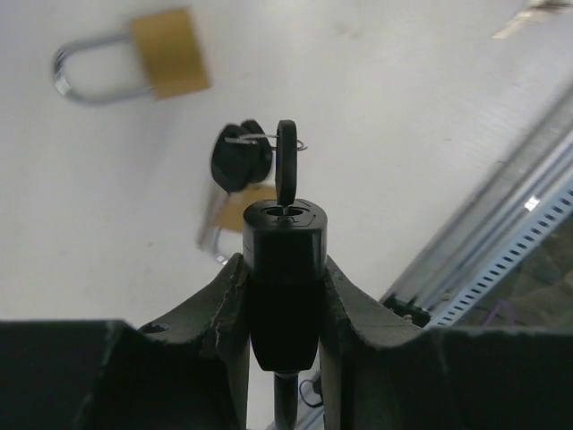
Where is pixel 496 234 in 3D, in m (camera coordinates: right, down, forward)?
(0.240, 0.018, 0.399)

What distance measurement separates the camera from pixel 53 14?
0.824 ft

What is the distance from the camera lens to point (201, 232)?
1.178 feet

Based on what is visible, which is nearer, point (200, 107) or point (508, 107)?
point (200, 107)

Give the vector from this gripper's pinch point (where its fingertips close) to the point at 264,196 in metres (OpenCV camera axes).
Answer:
(-0.021, -0.038, 0.179)

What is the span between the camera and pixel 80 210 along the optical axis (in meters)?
0.334

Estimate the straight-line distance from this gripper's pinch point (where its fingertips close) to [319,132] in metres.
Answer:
0.193

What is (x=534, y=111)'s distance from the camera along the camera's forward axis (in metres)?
0.324

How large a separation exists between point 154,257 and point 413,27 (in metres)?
0.322

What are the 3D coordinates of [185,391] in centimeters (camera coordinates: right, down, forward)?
(-1.6, 2.7, 5.4)

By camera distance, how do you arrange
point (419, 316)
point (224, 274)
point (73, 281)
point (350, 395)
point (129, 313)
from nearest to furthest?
point (350, 395) < point (224, 274) < point (73, 281) < point (129, 313) < point (419, 316)

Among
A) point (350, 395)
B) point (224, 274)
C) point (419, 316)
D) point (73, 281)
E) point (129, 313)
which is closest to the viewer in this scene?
point (350, 395)

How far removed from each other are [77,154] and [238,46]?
169 millimetres

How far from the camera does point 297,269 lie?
10.4cm

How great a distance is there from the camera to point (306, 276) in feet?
0.343

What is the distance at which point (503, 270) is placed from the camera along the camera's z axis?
0.432 metres

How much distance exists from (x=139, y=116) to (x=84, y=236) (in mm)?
142

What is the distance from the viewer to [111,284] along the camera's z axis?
0.385 meters

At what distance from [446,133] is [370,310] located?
291mm

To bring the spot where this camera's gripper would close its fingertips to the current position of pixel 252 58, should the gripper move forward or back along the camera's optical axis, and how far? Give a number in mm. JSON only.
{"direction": "forward", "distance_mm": 129}

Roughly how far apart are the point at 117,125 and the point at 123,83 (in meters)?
0.036

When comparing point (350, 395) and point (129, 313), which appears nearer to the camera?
point (350, 395)

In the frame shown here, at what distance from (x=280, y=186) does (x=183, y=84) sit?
7.68 inches

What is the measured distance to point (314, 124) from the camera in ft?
1.021

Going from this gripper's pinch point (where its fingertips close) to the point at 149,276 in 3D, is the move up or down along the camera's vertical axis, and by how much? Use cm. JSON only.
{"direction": "down", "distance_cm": 4.5}

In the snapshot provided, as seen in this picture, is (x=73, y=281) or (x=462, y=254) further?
(x=462, y=254)

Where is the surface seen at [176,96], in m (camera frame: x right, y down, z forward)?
(-0.091, -0.101, 0.288)
